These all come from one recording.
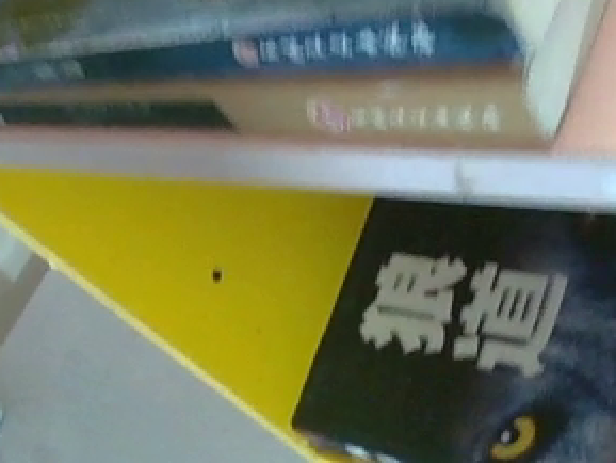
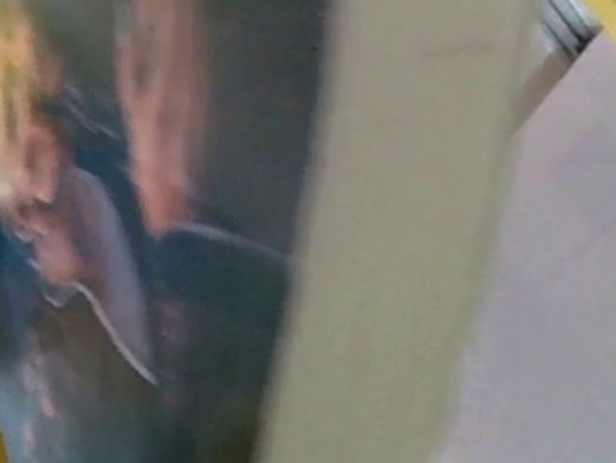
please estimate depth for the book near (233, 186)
Around 0.068 m

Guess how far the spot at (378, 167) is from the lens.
Around 0.060 m

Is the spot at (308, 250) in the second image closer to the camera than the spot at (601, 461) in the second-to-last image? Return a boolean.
True

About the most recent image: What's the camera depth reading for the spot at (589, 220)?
Around 0.737 m

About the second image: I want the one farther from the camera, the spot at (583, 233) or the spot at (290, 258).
The spot at (583, 233)

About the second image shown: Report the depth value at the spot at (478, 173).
Around 0.062 m

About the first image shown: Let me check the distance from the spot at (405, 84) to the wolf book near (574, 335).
Around 0.252 m

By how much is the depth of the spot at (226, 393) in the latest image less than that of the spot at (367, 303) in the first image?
0.340 m

